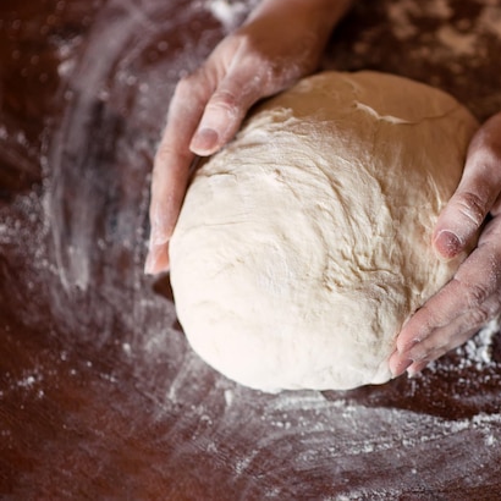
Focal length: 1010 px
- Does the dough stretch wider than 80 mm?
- yep
